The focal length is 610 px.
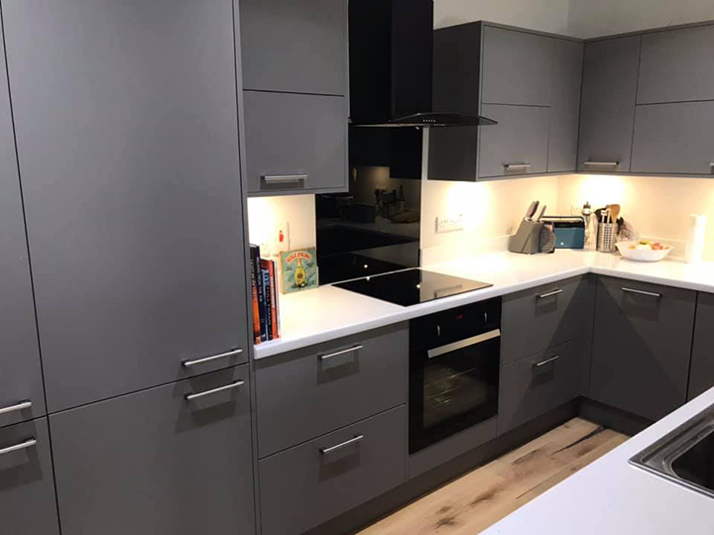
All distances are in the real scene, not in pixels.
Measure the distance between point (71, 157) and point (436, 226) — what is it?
211 cm

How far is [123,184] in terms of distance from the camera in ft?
5.52

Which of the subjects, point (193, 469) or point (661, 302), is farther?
point (661, 302)

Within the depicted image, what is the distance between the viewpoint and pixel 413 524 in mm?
2578

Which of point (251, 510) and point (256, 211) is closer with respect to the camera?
point (251, 510)

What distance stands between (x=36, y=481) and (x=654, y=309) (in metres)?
2.74

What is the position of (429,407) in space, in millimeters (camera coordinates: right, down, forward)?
(316, 608, 2650)

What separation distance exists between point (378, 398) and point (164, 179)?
1.21 metres

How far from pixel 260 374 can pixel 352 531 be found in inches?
36.1

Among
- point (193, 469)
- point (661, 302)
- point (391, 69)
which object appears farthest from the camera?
point (661, 302)

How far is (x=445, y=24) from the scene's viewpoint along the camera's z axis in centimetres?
317

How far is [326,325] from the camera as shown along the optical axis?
2.24 m

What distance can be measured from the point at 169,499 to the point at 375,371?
874mm

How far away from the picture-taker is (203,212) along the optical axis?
184 cm

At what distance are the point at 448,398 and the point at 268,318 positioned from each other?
1.04 metres

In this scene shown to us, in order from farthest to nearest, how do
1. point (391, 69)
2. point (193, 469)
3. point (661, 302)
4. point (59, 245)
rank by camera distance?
point (661, 302)
point (391, 69)
point (193, 469)
point (59, 245)

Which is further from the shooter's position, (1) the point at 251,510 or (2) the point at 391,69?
(2) the point at 391,69

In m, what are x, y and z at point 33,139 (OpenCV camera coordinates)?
(-0.81, -0.32, 1.53)

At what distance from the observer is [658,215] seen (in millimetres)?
3539

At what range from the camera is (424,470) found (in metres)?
2.69

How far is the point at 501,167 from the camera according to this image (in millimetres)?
3158

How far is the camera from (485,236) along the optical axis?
3635 millimetres

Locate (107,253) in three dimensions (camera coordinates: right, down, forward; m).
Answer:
(-0.69, -0.04, 1.68)
